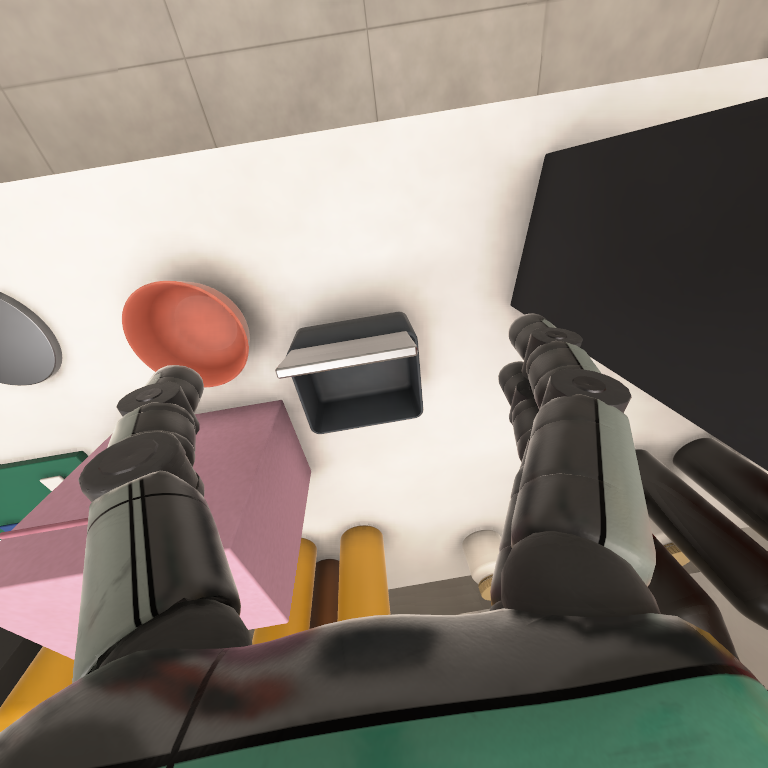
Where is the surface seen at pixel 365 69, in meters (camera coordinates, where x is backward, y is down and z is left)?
(-0.740, -0.808, 0.048)

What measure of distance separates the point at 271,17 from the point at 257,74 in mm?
110

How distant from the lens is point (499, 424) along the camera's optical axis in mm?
404

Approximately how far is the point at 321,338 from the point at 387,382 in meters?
0.109

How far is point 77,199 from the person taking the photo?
0.756ft

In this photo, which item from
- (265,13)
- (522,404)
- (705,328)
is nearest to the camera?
(522,404)

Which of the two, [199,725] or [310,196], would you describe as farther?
[310,196]

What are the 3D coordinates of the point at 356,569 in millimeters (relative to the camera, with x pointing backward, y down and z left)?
(-436, 281, 42)

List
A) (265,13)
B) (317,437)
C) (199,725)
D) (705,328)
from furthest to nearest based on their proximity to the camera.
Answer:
(265,13) > (317,437) > (705,328) > (199,725)

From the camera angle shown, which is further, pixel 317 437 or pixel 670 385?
pixel 317 437

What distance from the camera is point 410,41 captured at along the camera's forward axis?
0.721 metres

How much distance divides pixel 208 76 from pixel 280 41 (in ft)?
0.652

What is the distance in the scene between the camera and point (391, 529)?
0.515 metres

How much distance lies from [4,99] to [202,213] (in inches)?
41.93

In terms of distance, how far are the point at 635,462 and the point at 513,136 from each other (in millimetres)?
289

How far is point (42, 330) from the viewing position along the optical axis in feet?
0.898

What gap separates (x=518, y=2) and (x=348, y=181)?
962mm

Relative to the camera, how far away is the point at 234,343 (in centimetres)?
29.8

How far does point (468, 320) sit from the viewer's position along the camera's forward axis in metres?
0.317

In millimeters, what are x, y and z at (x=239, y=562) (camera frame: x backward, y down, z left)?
(-207, 128, 104)

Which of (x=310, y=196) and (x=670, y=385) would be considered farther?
(x=310, y=196)

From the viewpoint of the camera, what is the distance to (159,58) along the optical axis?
27.44 inches

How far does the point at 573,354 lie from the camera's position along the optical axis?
87 millimetres
